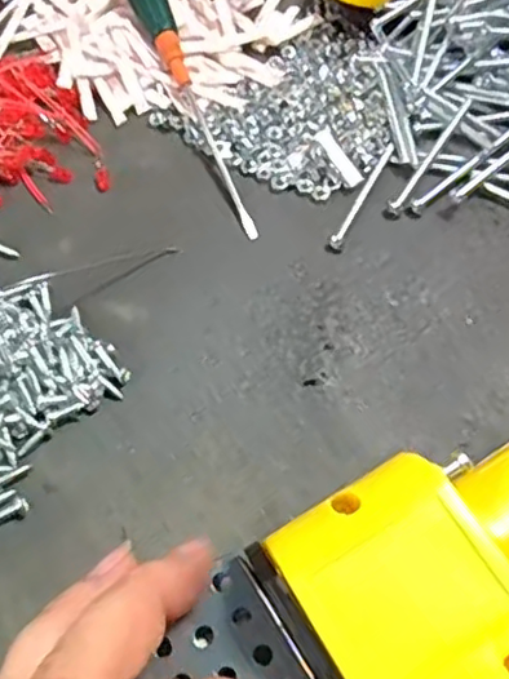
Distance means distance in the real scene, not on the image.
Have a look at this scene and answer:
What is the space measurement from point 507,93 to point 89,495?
0.23 metres

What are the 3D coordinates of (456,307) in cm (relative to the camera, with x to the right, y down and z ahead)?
(7.1, -1.2, 27.4)

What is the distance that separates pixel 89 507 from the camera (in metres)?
0.24

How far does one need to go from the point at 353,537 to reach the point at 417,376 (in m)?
0.09

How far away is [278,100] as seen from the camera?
316 millimetres

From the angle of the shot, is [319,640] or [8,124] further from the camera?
[8,124]

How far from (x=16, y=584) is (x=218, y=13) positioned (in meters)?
0.25

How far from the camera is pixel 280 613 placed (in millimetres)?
185

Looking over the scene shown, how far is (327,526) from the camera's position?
7.82 inches

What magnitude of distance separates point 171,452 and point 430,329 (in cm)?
10.0

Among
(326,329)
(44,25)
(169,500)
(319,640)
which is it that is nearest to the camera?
(319,640)

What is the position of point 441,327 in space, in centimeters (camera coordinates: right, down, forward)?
(6.5, -0.5, 27.2)

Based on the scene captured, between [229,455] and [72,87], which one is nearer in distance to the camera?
[229,455]

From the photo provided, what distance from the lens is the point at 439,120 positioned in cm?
30.9

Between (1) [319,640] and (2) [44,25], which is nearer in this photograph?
(1) [319,640]

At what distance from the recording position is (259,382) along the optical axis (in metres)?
0.26

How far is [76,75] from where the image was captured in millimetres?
317

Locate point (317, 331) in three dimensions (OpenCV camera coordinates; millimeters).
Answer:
(22, -3, 272)

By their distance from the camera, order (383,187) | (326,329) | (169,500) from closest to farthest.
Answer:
(169,500) < (326,329) < (383,187)

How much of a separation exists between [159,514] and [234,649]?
5.4cm

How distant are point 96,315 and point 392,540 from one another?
5.30 inches

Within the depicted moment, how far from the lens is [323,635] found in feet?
0.60

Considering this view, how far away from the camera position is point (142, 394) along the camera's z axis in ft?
0.85
